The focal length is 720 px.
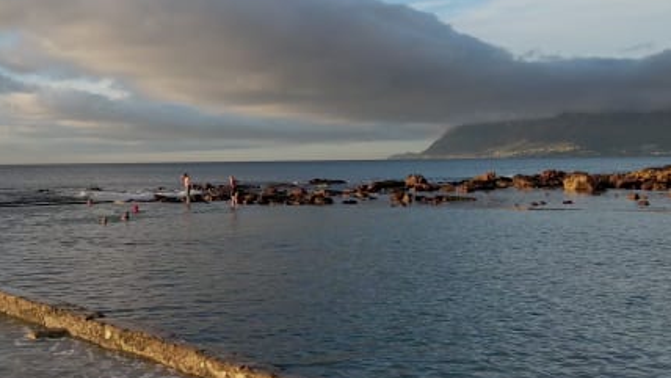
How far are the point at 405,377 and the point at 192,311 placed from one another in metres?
7.06

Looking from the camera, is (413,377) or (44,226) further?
(44,226)

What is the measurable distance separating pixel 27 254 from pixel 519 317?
2084 cm

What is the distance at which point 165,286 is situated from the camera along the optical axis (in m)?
21.0

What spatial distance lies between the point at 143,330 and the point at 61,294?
7.65m

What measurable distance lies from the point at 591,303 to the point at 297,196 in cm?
5010

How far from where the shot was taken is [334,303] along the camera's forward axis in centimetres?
1843

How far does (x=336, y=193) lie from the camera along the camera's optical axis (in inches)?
3051

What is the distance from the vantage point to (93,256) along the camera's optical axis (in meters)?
28.4

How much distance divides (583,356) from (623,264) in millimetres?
14205

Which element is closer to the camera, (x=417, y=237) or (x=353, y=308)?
(x=353, y=308)

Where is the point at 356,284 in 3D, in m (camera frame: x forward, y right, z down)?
(21.54, 0.57, 2.85)

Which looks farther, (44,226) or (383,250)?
(44,226)

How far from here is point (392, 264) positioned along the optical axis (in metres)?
26.1

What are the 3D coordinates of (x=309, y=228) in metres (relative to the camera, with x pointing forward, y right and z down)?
(41.63, -1.58, 2.28)

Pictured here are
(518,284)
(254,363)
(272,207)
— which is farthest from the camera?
(272,207)

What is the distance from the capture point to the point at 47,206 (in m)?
62.5

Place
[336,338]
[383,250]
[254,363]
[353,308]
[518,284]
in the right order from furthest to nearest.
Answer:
[383,250]
[518,284]
[353,308]
[336,338]
[254,363]

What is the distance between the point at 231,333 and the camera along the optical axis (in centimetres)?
1492

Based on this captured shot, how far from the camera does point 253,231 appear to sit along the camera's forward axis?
39694mm

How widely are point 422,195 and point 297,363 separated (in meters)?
59.2

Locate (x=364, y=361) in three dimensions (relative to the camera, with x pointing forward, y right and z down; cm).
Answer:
(1284, 48, 305)

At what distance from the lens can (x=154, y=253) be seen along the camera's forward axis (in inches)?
1156
